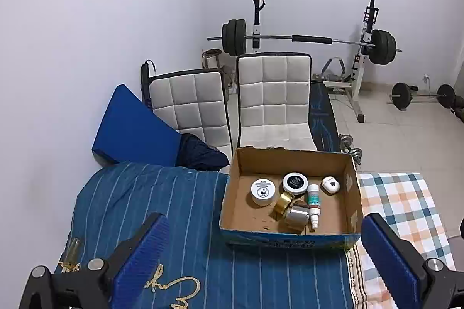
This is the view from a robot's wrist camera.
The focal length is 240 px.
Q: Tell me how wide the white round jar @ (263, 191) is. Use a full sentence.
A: The true width of the white round jar @ (263, 191) is 69 mm.
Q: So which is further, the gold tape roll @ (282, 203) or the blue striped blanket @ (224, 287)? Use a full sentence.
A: Between the gold tape roll @ (282, 203) and the blue striped blanket, the more distant from the lens is the gold tape roll.
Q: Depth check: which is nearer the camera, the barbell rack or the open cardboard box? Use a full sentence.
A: Of the barbell rack and the open cardboard box, the shallower in depth is the open cardboard box.
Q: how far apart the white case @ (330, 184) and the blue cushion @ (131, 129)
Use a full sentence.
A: The estimated distance from the blue cushion to the white case is 765 mm.
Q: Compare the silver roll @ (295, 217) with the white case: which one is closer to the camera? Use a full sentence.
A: When the silver roll @ (295, 217) and the white case are compared by distance to the camera, the closer is the silver roll.
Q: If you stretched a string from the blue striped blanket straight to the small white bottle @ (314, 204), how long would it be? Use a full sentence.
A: The vector from the blue striped blanket to the small white bottle has a length of 327 mm.
